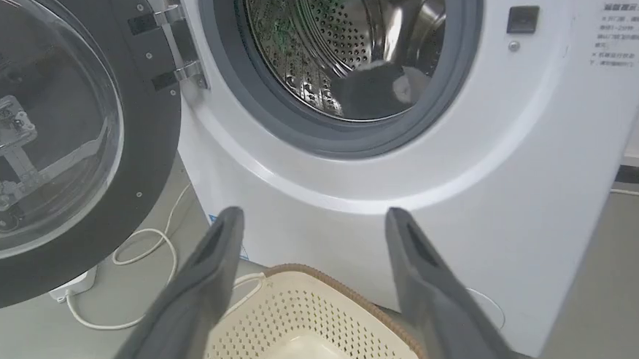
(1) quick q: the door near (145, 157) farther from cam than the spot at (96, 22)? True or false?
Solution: True.
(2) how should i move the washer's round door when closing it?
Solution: swing it gently on its hinge
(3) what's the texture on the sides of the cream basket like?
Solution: dotted with small holes
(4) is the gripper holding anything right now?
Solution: no, its fingers are open with nothing between them.
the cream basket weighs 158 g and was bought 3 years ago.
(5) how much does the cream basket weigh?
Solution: the cream basket weighs 158 g.
